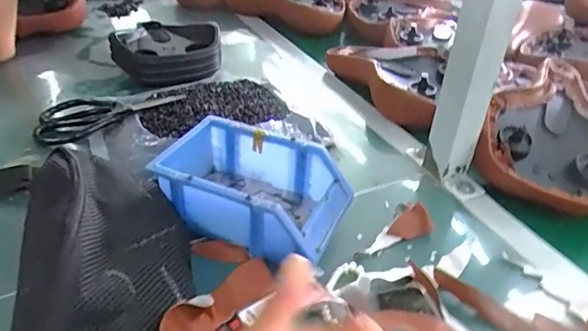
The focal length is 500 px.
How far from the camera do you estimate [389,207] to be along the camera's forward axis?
0.575 m

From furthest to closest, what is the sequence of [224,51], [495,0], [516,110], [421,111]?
[224,51]
[421,111]
[516,110]
[495,0]

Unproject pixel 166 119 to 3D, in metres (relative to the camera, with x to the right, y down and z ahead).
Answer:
(-0.165, -0.060, 0.653)

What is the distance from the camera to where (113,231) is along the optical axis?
1.465 feet

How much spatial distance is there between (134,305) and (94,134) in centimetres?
34.7

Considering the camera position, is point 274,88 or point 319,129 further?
point 274,88

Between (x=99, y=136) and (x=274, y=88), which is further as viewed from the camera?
(x=274, y=88)

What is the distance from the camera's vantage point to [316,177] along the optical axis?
535 mm

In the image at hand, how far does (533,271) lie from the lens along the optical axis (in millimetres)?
500

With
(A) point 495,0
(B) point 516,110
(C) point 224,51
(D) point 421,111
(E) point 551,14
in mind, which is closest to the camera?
(A) point 495,0

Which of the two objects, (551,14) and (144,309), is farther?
(551,14)

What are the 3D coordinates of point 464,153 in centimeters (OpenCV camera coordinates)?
(20.5, -1.5, 60.4)

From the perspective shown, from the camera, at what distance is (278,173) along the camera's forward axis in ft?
1.884

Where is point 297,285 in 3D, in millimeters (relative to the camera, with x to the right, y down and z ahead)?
(2, 61, 254)

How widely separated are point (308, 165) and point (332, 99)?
0.318 meters

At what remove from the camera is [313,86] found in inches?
33.76

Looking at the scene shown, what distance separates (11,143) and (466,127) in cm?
62.6

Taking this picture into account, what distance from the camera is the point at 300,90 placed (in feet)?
2.705

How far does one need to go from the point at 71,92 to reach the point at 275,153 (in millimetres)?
409

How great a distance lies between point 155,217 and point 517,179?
0.408m

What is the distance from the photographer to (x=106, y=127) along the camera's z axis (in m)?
0.674

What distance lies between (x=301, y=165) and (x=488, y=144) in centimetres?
22.5

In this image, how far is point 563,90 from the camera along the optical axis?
0.686m
